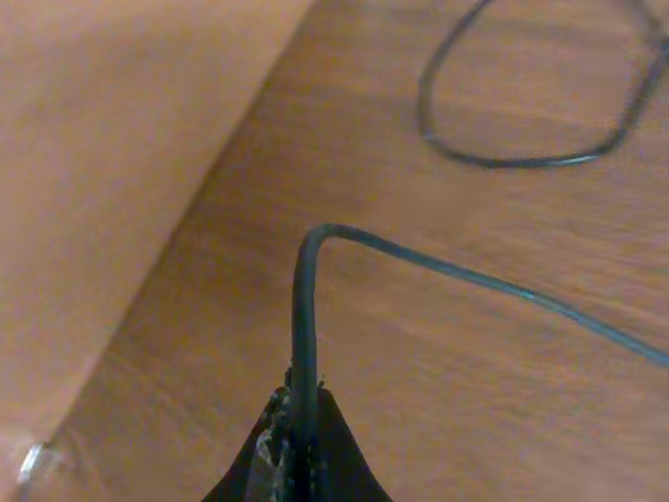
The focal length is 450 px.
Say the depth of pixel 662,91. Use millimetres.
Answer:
around 233 mm
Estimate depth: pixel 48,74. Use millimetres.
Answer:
around 191 mm
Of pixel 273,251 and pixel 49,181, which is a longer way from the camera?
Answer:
pixel 273,251
